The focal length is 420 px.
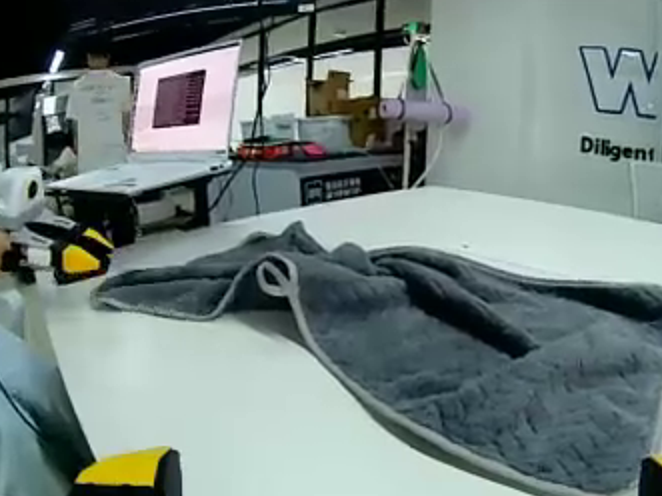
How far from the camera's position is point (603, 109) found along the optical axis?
2.084 meters

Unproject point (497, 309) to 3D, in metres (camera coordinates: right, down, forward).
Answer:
(0.157, 0.059, 0.378)

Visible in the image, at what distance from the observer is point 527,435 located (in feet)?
0.742

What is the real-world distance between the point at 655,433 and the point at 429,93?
9.066 ft

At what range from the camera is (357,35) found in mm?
3977

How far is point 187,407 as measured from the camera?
0.965 ft

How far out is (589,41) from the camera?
204.8 cm

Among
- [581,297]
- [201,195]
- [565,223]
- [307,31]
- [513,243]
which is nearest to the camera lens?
[581,297]

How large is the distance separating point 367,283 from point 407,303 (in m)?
0.047

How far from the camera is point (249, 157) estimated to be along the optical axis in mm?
2623

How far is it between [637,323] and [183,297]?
490 millimetres

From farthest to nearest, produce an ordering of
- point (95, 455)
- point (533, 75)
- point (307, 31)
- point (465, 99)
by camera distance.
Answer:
point (307, 31)
point (465, 99)
point (533, 75)
point (95, 455)

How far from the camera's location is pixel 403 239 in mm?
702

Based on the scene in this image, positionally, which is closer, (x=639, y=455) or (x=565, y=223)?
(x=639, y=455)

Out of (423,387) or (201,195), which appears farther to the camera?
(201,195)

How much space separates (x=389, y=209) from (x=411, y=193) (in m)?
0.233

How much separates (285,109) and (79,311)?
476.9 centimetres

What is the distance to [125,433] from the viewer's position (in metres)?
0.260

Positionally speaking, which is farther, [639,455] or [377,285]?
[377,285]

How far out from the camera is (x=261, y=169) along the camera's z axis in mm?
2523

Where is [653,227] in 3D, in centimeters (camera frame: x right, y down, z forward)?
(72.7, -5.3, 75.8)

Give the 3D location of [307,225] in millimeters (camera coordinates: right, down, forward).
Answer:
(-47, -44, 822)

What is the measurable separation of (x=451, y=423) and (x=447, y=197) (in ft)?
2.907
